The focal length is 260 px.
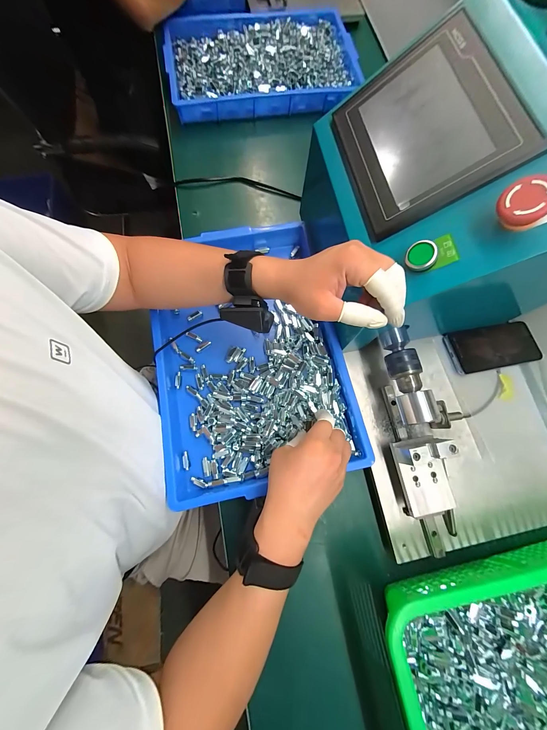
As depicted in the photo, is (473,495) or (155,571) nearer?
(473,495)

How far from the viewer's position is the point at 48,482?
197 millimetres

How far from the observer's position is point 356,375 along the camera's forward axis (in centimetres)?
41.9

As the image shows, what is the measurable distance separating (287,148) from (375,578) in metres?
0.843

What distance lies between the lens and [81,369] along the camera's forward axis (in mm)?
250

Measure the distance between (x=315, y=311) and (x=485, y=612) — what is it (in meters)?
0.433

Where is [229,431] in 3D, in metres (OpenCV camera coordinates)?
(-0.067, 0.101, 0.393)

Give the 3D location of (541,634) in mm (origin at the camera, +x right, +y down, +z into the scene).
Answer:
(357, 359, 346)

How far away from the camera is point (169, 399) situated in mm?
409

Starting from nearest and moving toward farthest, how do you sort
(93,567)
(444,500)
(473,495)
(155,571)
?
(93,567) → (444,500) → (473,495) → (155,571)

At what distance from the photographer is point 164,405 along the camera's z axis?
0.403m

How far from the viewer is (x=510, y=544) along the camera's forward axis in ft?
1.223

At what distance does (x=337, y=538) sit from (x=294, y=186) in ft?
2.263

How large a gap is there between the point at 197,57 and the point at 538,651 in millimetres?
1215

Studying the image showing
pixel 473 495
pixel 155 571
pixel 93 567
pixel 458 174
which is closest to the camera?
pixel 93 567

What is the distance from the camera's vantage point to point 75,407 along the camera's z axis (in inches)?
9.27

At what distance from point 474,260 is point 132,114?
110.2 centimetres

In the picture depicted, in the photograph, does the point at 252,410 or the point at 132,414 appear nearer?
the point at 132,414

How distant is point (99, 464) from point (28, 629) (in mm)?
112

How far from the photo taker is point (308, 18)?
654mm

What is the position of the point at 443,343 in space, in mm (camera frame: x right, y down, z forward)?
(280, -36, 427)

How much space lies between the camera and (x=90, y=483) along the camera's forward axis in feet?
0.765
